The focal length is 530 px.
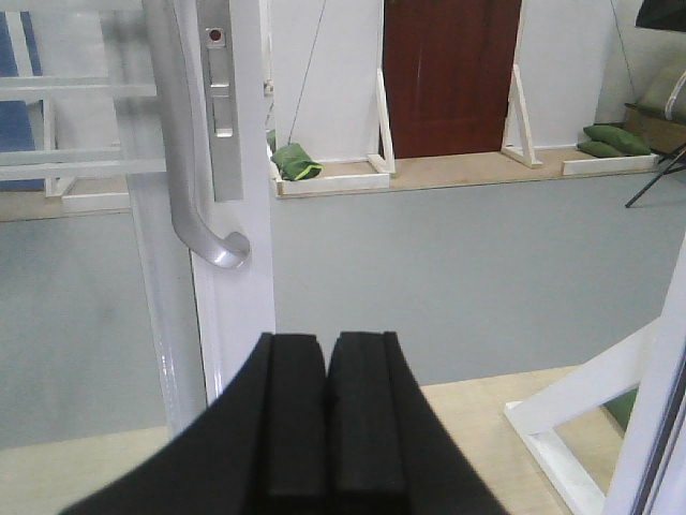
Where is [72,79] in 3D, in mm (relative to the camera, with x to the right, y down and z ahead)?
(-214, -127, 440)

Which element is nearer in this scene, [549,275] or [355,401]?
[355,401]

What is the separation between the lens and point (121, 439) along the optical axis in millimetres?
1188

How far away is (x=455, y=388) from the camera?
1.391 m

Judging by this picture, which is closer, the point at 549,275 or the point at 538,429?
the point at 538,429

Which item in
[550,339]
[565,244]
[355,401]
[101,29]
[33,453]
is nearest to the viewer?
[355,401]

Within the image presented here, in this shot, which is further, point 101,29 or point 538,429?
point 538,429

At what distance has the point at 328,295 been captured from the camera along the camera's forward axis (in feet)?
6.213

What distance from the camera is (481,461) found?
1183 millimetres

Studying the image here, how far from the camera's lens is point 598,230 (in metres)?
2.374

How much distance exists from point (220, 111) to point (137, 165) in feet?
0.291

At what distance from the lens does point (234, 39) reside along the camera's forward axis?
43.2 centimetres

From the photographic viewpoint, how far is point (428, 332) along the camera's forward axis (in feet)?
5.553

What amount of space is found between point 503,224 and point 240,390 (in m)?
2.483

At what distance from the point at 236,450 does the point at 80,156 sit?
1.503 ft

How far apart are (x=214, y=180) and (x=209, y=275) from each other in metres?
0.096

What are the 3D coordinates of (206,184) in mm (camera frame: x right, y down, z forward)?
(-112, -45, 472)

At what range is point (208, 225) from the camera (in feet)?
1.593

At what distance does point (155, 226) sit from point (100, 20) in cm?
17.7

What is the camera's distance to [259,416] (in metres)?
0.086

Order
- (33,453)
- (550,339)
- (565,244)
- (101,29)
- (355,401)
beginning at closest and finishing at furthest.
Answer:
(355,401) < (101,29) < (33,453) < (550,339) < (565,244)

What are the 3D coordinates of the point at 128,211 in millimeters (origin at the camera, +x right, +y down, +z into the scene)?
(-189, -21, 492)

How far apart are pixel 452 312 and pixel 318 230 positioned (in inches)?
32.35
